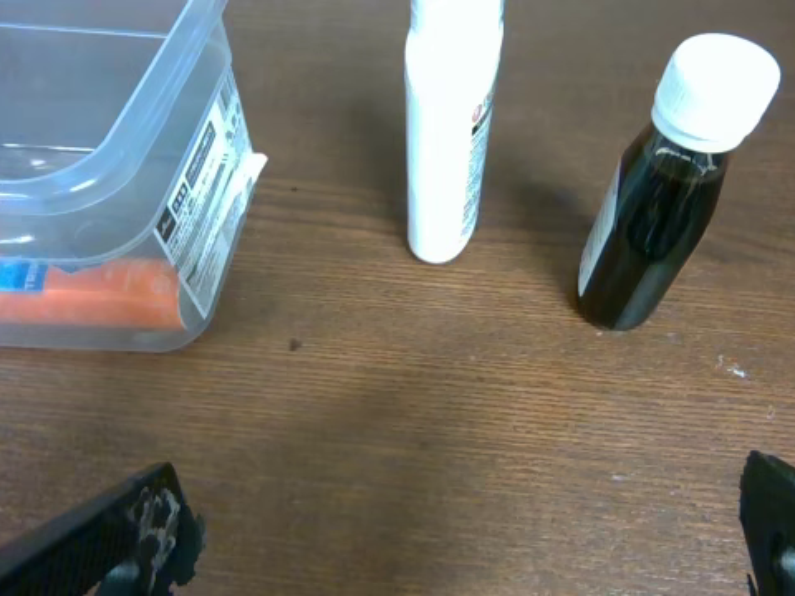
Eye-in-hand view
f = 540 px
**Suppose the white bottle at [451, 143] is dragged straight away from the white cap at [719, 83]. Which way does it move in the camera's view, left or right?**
Left.

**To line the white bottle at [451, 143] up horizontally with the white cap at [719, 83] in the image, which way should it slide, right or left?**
Right.

